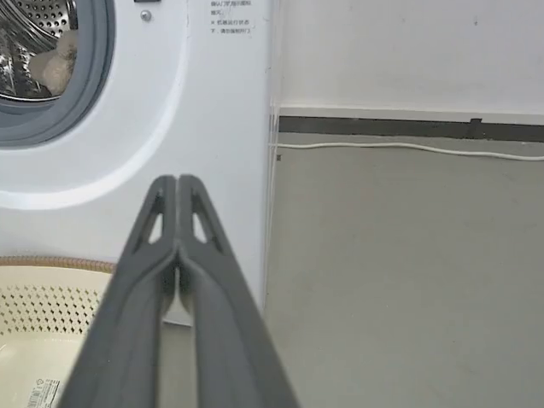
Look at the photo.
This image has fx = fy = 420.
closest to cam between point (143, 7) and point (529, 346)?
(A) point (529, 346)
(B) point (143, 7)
B
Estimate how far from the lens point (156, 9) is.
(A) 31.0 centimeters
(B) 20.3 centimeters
A
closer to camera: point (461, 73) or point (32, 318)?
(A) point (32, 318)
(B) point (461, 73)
A
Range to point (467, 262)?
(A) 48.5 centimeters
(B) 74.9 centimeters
B
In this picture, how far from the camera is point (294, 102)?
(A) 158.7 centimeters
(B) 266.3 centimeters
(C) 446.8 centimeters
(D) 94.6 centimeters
D
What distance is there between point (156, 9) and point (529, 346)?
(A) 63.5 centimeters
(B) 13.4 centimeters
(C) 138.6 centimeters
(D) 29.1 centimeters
A
